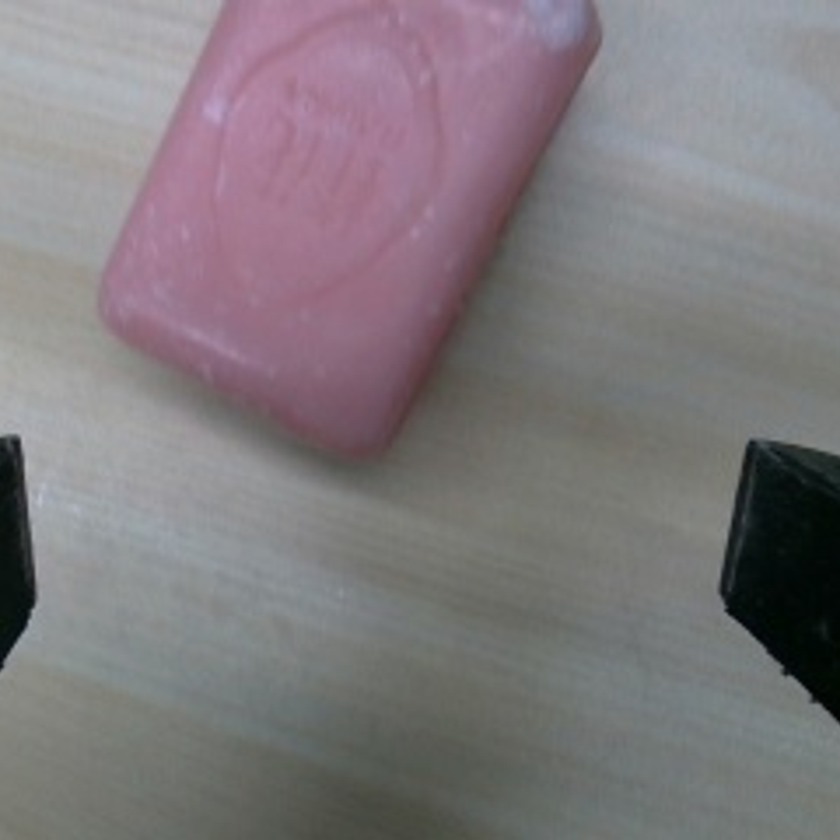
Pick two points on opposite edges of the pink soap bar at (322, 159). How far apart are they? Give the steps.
Actual size: about 5.2 cm
Edge pixels: (188, 92), (492, 244)
Size in pixels = sqrt((492 - 188)^2 + (244 - 92)^2) = 340 px
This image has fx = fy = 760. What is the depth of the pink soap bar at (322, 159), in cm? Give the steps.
Depth = focal length * actual size / size in pixels = 760 * 5.2 / 340 = 11.6 cm
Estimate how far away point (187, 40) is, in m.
0.144
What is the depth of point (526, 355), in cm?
13.9
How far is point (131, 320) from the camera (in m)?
0.122
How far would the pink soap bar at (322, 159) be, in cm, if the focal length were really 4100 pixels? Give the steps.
Depth = focal length * actual size / size in pixels = 4100 * 5.2 / 340 = 62.7 cm
